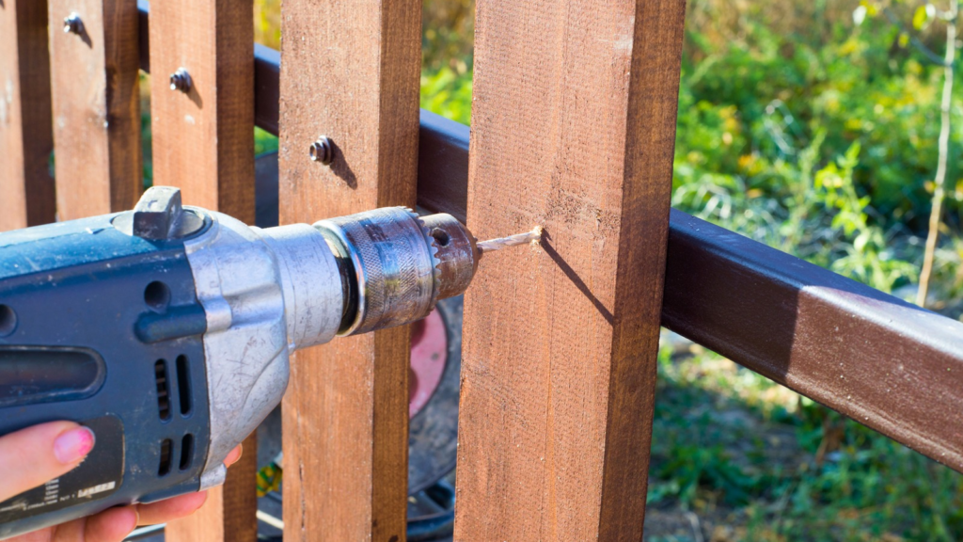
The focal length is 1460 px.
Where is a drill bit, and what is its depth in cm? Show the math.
Pixel: (510, 241)
Edges: (479, 247), (540, 233)
Size in the image = √((540 − 479)² + (247 − 233)²) = 63 px
True size ≈ 2.6 cm
Depth = focal length × true size ÷ size in the image = 1460 × 2.6 ÷ 63 = 60.3 cm
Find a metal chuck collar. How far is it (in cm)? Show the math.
Pixel: (399, 265)
Edges: (343, 275), (476, 249)
Size in the image = √((476 − 343)² + (275 − 249)²) = 136 px
True size ≈ 5.6 cm
Depth = focal length × true size ÷ size in the image = 1460 × 5.6 ÷ 136 = 60.1 cm
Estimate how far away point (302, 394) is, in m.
0.768
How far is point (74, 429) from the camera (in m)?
0.560
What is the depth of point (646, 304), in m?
0.588
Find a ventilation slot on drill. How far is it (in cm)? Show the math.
Pixel: (163, 390)
Edges: (160, 359), (165, 421)
Size in the image = √((165 − 160)² + (421 − 359)²) = 62 px
True size ≈ 2.4 cm
Depth = focal length × true size ÷ size in the image = 1460 × 2.4 ÷ 62 = 56.5 cm
